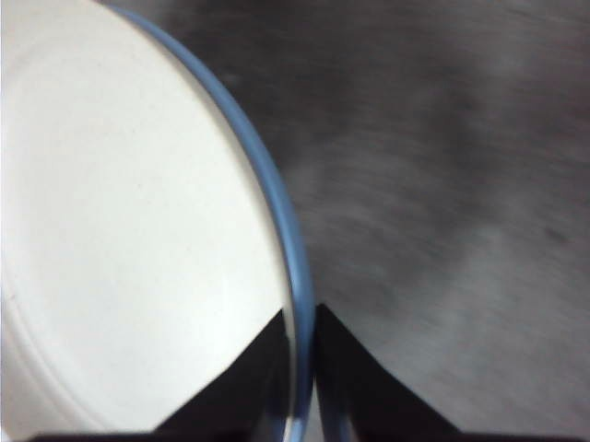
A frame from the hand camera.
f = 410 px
How far do you reckon the white plate near 130,231 is from pixel 238,343 in cm? Leave out the unit. 6.4
Work out which of the white plate near 130,231 and pixel 336,301 is closer to the camera. white plate near 130,231
Checking: how far is pixel 418,328 from my camera right now in cm? Leave out the unit. 19.5
Give me the direct distance from pixel 418,328 to pixel 336,301. Report lengths in cm. Leave out the unit. 4.2
What is the depth value of pixel 49,266 in cm? Leave out the unit. 19.7
Which of these two is further from the camera: pixel 336,414, pixel 28,15? pixel 28,15
Estimate, in the real 3D scene, the distance from pixel 49,266 to pixel 336,414. Report lengths in cm. Leave out the unit. 16.8
What is the direct line distance between pixel 147,199 and pixel 28,15 in cm? Leave out the unit. 7.9
